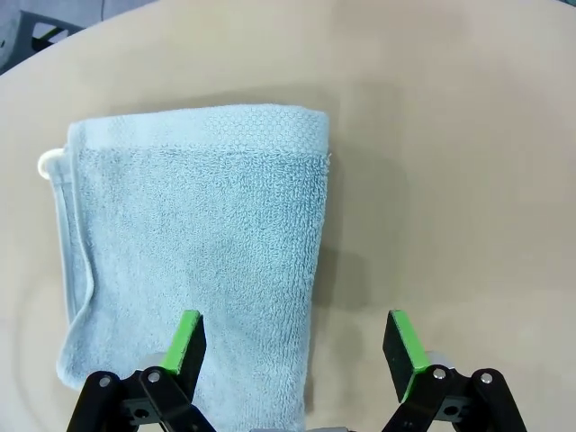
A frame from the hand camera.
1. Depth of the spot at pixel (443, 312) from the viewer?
15.9cm.
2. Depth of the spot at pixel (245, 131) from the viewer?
14.1cm.
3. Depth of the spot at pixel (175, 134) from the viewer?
15.3cm.
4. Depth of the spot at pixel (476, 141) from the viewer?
14.7cm.
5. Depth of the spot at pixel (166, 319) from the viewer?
17.4cm.
